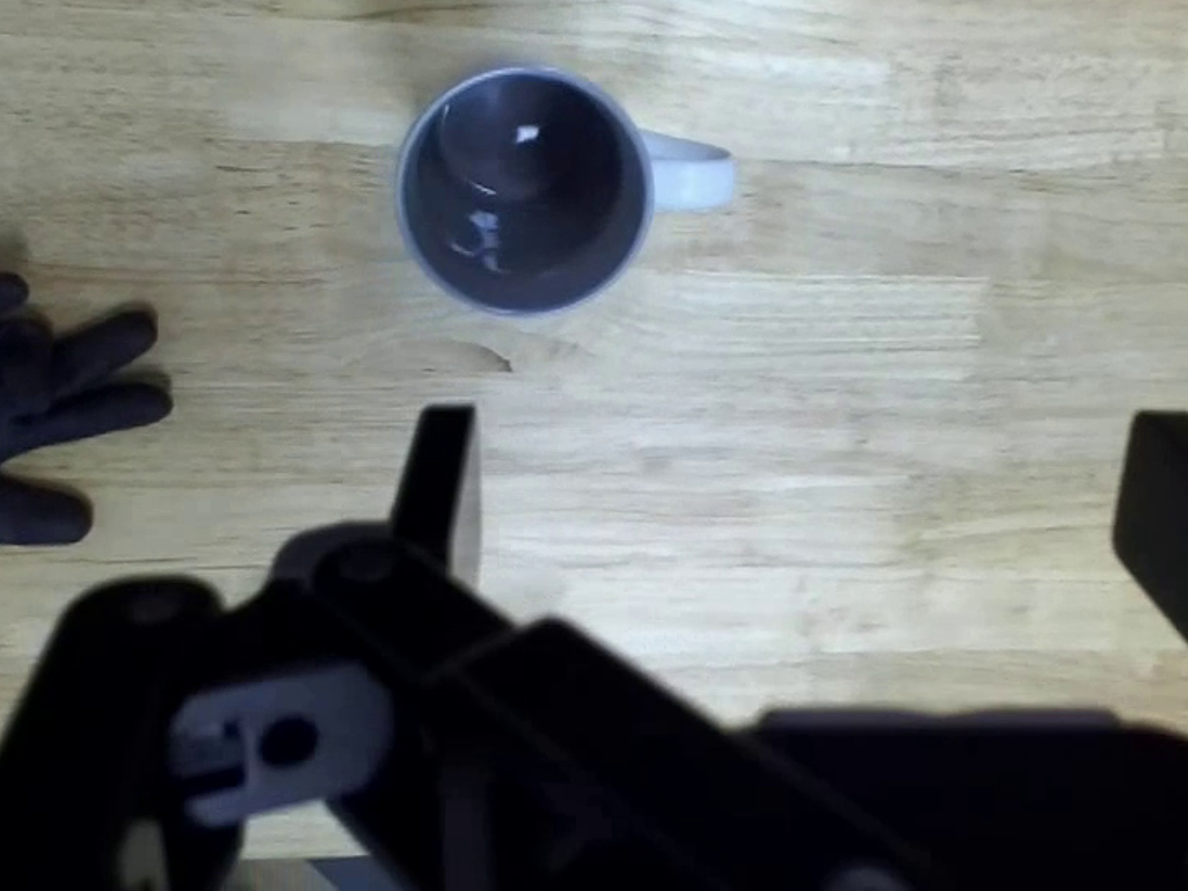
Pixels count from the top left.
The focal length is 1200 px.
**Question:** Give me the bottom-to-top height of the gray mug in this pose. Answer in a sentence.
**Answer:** The gray mug stands 127 mm high.

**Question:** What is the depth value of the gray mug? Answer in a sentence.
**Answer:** From the viewpoint of this photo, the gray mug is 506 mm away.

